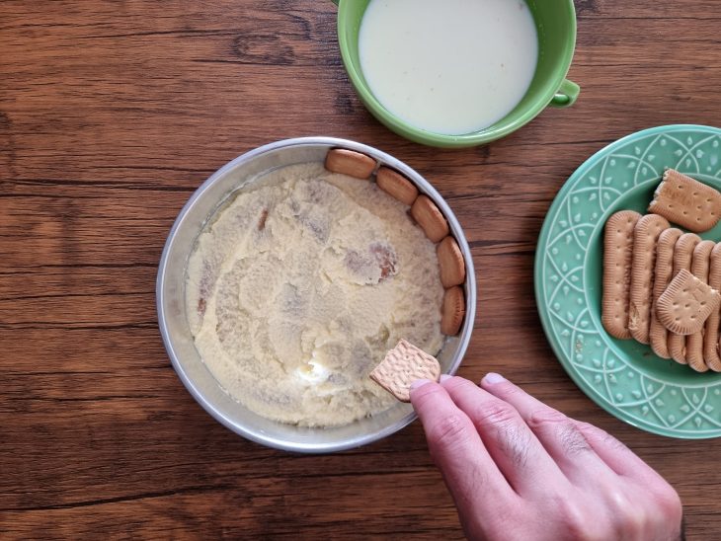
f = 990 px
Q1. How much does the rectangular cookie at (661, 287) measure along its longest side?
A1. 84 millimetres

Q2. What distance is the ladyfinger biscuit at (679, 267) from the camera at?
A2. 664 millimetres

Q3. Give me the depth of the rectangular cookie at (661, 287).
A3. 666 millimetres

